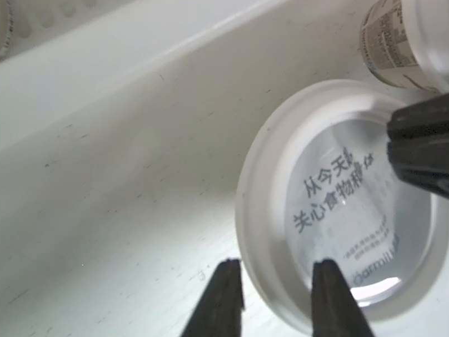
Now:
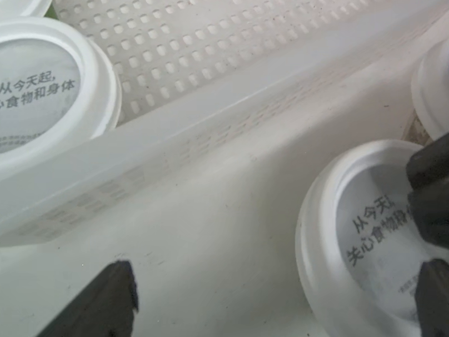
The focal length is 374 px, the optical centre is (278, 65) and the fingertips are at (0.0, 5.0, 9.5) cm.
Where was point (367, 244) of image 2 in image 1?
[317, 212]
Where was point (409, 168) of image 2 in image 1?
[388, 126]
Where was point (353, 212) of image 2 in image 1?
[306, 171]
